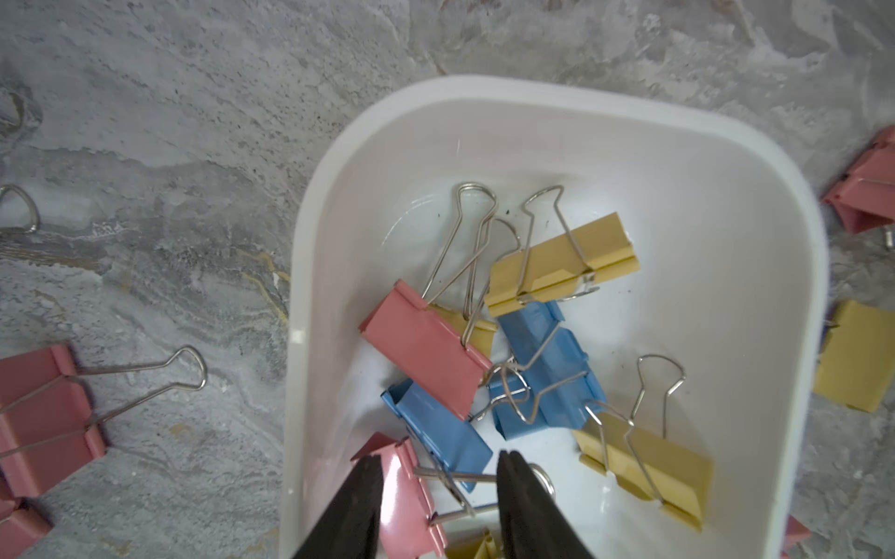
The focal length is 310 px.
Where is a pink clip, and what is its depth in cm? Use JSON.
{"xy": [408, 536], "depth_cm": 13.5}
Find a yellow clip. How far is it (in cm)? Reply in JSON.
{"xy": [588, 257], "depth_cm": 11.0}
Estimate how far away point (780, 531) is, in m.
0.102
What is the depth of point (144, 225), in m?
0.135
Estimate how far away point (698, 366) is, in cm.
12.9
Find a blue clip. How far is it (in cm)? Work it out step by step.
Pixel: (449, 435)
Edges: (400, 383), (480, 472)
Apparent size = sqrt((480 - 400)**2 + (472 - 383)**2) = 120 px
True size ~ 5.4 cm
Depth = focal length * true size / apparent size = 310 * 5.4 / 120 = 13.9 cm
